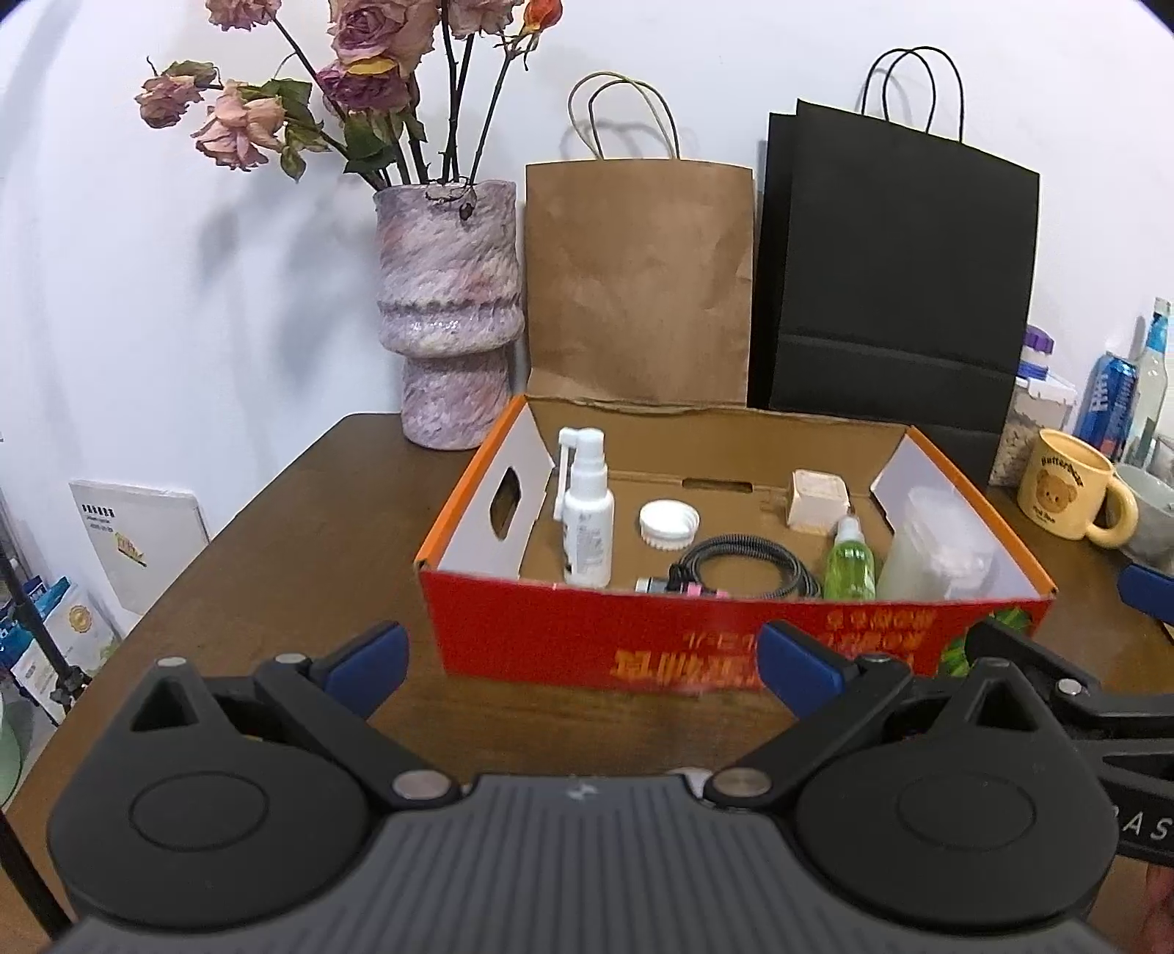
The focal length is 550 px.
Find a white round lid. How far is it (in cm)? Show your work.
Pixel: (670, 525)
Endpoints: (640, 525), (698, 525)
Size in the image = 698 - 640 = 58 px
True size ≈ 4.0 cm
Depth = focal length * true size / size in the image = 550 * 4.0 / 58 = 37.9 cm
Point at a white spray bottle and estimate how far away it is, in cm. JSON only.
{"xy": [585, 508], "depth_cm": 30.1}
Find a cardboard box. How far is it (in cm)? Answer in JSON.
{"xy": [507, 617], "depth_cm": 23.8}
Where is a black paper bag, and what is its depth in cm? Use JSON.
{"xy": [899, 236], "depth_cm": 36.5}
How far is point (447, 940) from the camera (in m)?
0.035
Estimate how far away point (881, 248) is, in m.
0.373
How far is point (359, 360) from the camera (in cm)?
58.7
